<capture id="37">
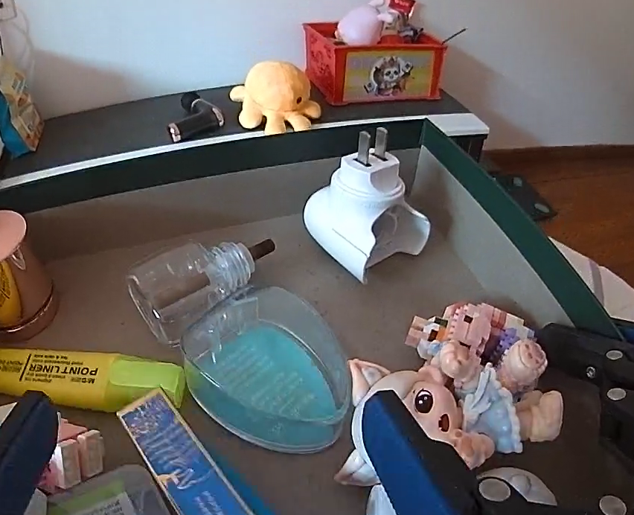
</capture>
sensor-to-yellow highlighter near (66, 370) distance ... 16.7 centimeters.
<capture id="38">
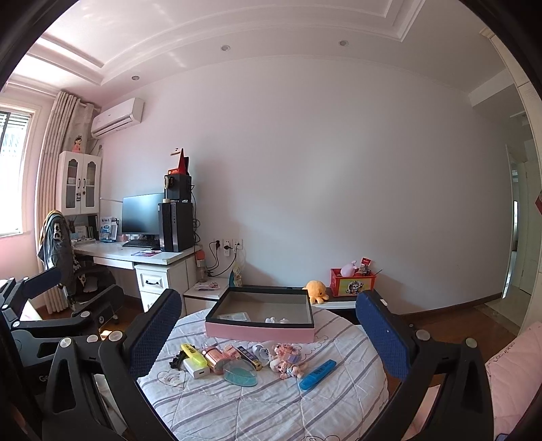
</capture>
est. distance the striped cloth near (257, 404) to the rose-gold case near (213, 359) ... 13.0 centimeters.
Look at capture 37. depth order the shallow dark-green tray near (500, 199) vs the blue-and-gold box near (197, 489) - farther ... The shallow dark-green tray.
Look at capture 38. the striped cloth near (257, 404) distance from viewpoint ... 27.4 centimeters.
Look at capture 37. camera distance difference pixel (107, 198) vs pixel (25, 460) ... 14.6 centimeters.
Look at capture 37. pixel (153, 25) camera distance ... 98.8 centimeters.
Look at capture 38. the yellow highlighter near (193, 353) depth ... 36.9 centimeters.
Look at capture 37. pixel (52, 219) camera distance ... 21.3 centimeters.
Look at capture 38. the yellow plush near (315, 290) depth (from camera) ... 136.9 centimeters.
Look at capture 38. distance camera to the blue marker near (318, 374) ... 33.3 centimeters.
